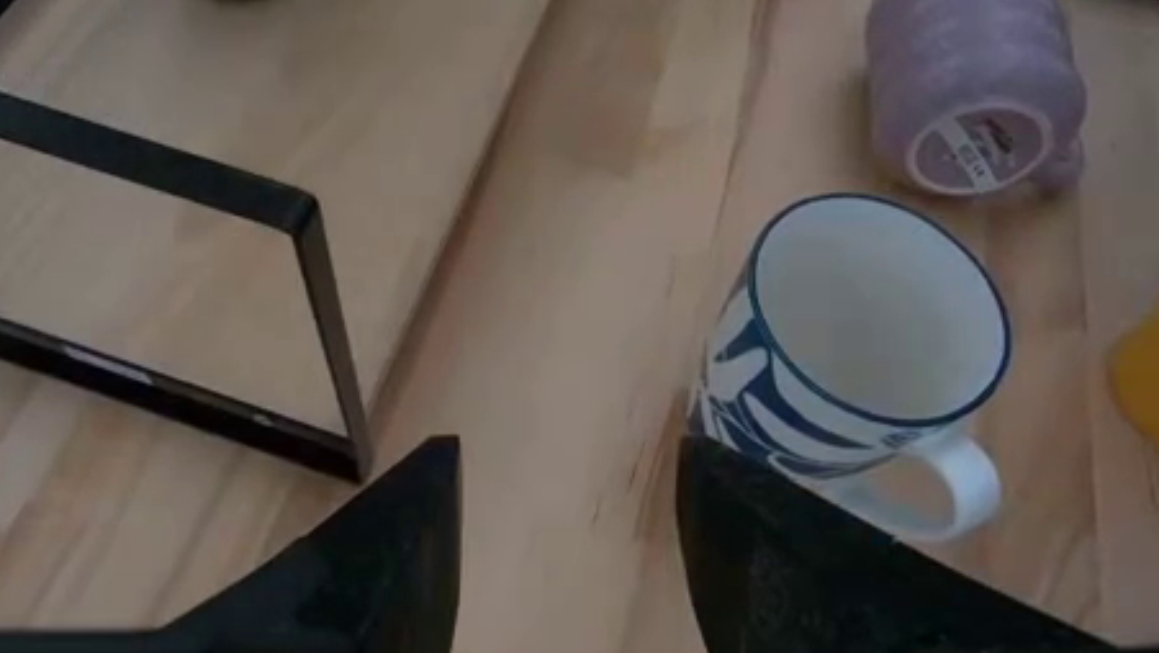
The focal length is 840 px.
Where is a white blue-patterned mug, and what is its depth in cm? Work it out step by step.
Location: (857, 350)
Endpoints: (734, 288), (975, 408)
Size in pixels = sqrt((975 - 734)**2 + (408 - 288)**2) = 269 px
Actual size ~ 7.9 cm
Depth = focal length * actual size / size in pixels = 840 * 7.9 / 269 = 24.7 cm
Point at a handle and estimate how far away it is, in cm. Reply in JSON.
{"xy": [949, 453], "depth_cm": 25.0}
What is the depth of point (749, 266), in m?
0.27
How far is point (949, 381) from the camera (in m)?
0.25
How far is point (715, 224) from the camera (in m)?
0.41
